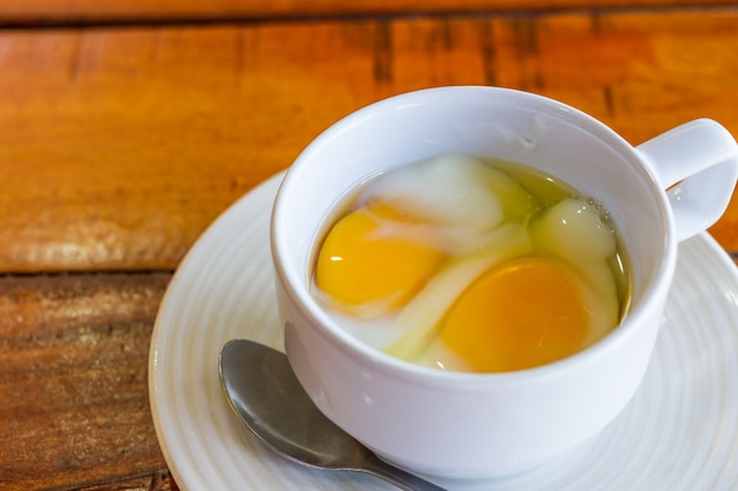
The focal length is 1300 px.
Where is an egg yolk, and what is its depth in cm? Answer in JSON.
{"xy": [518, 317], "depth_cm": 28.8}
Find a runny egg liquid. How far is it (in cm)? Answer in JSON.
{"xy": [473, 265], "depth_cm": 31.1}
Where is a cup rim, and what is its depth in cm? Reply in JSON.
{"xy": [458, 376], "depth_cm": 24.9}
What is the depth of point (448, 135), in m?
0.326
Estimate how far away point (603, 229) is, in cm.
31.2
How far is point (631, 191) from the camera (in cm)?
29.3
